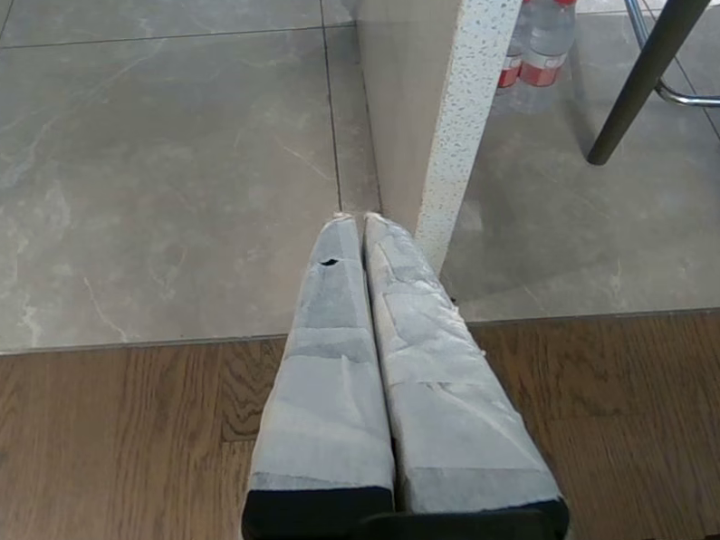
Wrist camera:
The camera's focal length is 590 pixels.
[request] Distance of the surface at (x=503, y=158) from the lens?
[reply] About 951 mm.
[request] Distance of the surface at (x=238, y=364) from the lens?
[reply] About 751 mm.
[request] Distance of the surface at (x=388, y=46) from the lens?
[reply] About 719 mm.
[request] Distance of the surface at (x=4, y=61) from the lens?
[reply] About 1022 mm.
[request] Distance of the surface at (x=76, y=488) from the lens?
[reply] About 662 mm.
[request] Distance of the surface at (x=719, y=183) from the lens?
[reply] About 945 mm.
